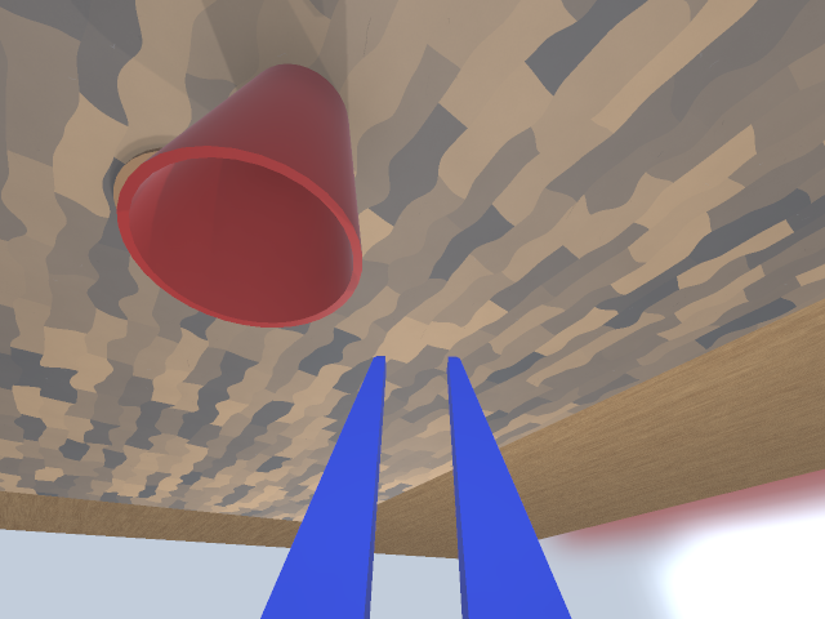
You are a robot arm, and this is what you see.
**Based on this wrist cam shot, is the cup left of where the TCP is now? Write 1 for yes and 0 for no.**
1

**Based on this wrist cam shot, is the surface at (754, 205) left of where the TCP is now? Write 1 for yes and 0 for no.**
0

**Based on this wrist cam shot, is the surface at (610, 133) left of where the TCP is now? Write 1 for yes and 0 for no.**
0

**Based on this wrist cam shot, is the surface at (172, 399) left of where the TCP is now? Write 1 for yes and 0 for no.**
1

